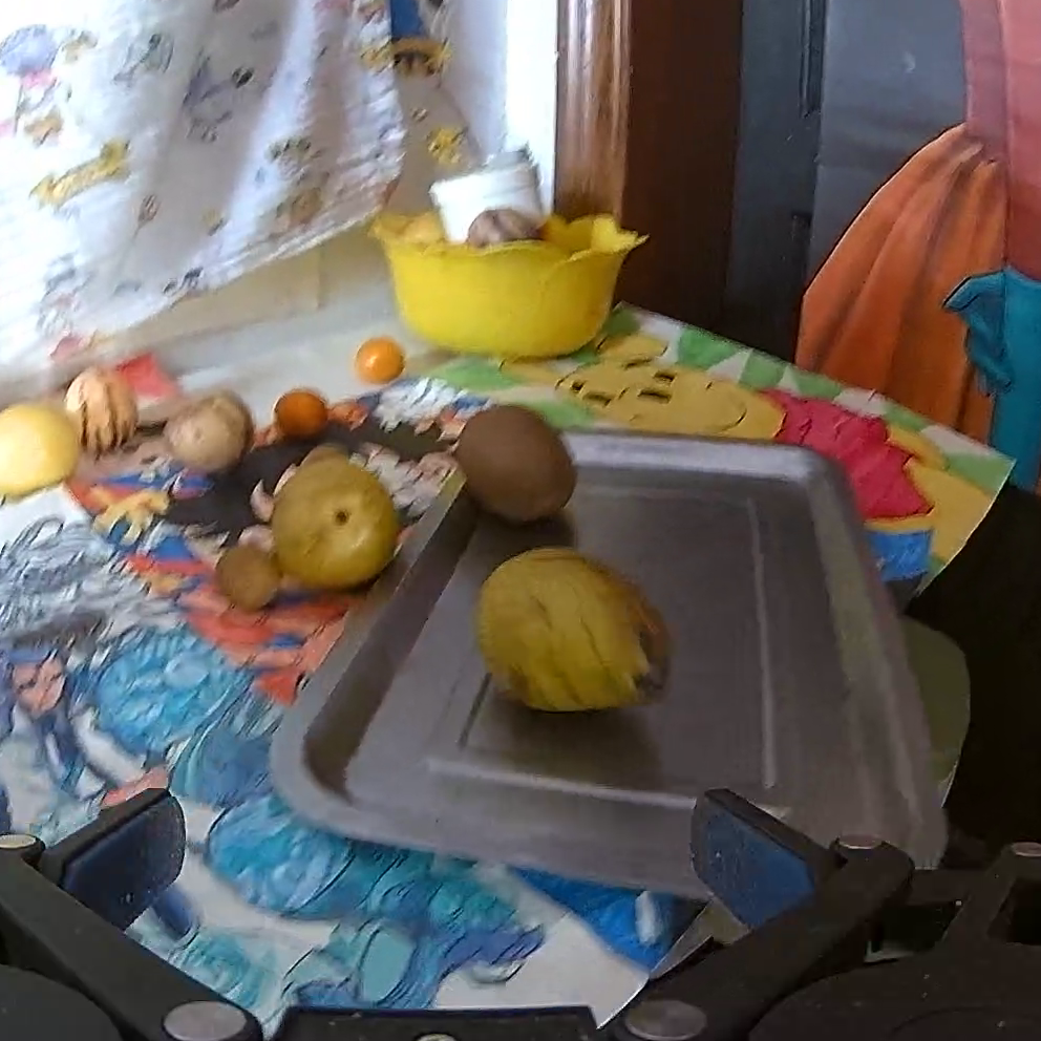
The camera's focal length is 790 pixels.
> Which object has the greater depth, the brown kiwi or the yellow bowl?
The yellow bowl.
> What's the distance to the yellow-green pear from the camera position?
29.4 centimetres.
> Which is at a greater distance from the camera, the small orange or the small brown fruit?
The small orange.
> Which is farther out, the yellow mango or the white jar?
The white jar.
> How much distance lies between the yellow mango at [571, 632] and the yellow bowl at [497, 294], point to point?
36.9 centimetres.
